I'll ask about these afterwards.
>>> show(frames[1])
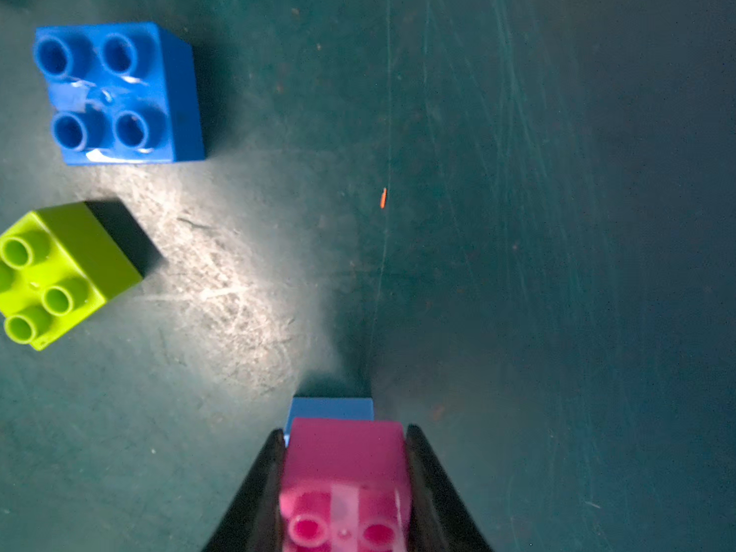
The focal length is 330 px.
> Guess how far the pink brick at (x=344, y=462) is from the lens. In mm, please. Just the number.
77
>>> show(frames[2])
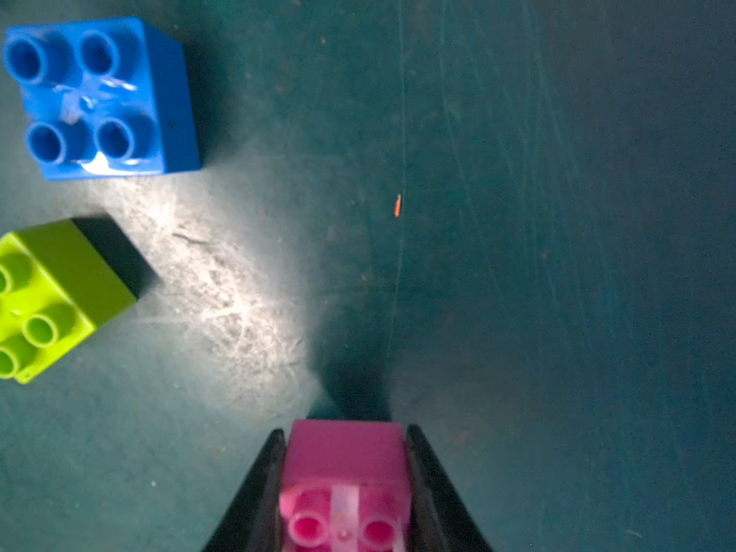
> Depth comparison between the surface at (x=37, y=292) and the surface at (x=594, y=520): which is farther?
surface at (x=594, y=520)
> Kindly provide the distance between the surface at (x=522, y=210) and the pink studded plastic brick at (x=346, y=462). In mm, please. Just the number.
82
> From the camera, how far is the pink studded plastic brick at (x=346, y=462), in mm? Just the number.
77
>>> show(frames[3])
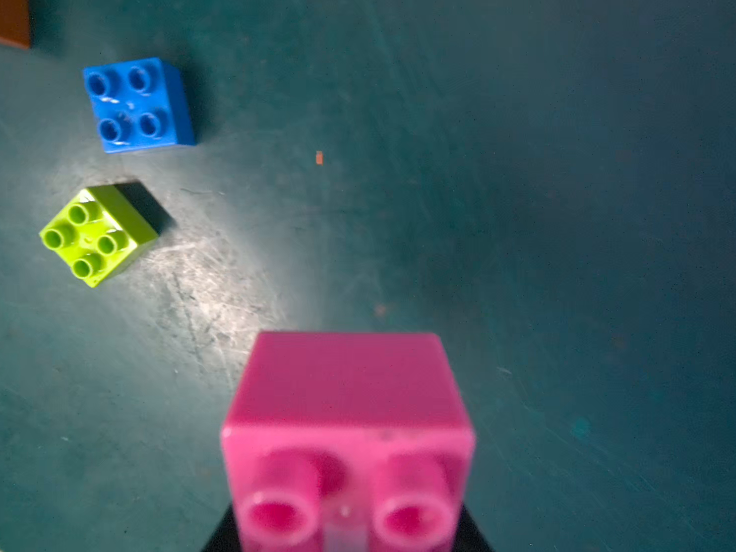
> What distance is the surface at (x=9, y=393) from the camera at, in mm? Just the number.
167
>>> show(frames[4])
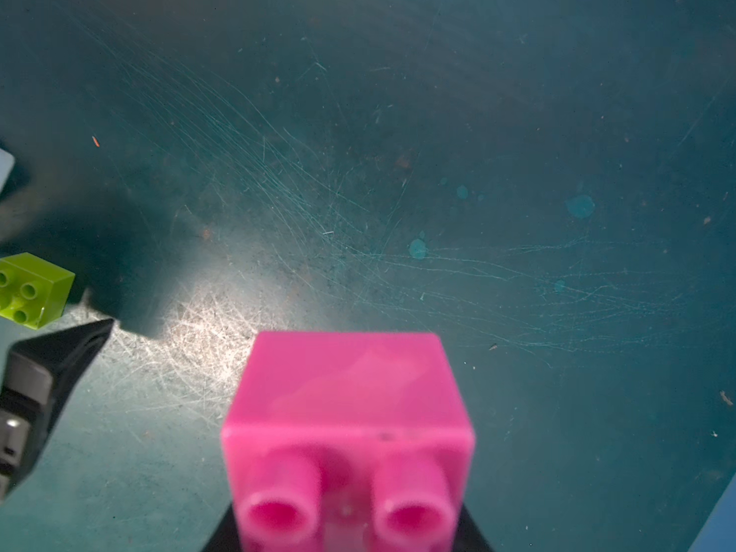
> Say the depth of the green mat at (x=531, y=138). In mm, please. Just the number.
234
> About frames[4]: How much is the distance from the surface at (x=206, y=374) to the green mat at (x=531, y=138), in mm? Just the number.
268
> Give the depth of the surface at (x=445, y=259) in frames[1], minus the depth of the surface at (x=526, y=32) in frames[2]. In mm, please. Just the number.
27
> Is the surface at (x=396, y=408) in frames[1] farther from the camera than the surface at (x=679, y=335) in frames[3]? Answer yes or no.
No.
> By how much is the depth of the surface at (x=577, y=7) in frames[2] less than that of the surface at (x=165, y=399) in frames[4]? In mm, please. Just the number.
131
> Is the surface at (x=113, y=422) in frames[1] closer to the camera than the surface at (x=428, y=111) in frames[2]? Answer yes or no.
No.
